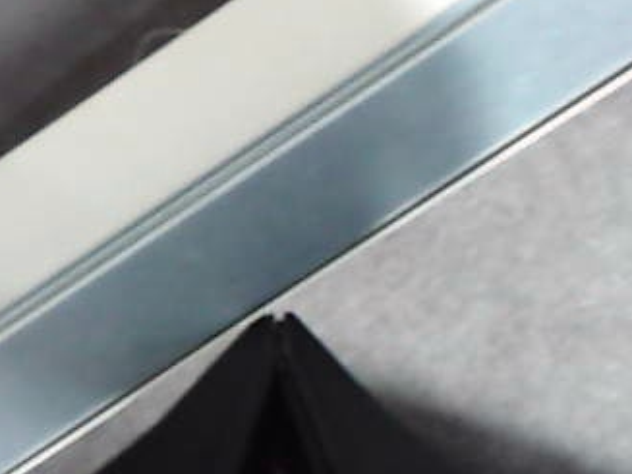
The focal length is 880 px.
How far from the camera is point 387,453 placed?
0.299ft

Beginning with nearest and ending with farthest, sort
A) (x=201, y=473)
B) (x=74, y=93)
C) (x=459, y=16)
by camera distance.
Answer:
(x=201, y=473), (x=459, y=16), (x=74, y=93)

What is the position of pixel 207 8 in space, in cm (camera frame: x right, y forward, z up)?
(-2.1, 16.5, 4.4)

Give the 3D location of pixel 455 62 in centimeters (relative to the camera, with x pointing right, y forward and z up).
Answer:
(1.9, 12.2, 2.4)

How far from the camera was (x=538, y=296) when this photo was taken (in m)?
0.185

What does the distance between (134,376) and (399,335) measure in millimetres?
71

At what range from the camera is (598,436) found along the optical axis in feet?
0.630

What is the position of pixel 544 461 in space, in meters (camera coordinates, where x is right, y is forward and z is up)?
(0.048, 0.192, -0.047)

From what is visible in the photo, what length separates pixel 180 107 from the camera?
124 mm

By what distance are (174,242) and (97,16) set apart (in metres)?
0.063

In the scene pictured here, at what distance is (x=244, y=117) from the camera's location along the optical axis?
12.4cm

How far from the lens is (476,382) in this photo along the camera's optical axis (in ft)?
0.617

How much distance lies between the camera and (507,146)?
0.126 m

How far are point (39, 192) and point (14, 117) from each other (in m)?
0.052

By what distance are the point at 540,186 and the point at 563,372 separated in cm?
4.0

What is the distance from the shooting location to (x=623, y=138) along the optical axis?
0.178 meters

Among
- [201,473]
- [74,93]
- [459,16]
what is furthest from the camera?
[74,93]

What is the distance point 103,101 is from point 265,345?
0.042 m

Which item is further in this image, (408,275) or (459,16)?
(408,275)

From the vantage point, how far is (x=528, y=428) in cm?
19.1

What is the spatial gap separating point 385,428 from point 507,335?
9.5cm

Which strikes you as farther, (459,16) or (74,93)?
(74,93)

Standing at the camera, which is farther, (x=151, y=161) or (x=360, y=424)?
(x=151, y=161)
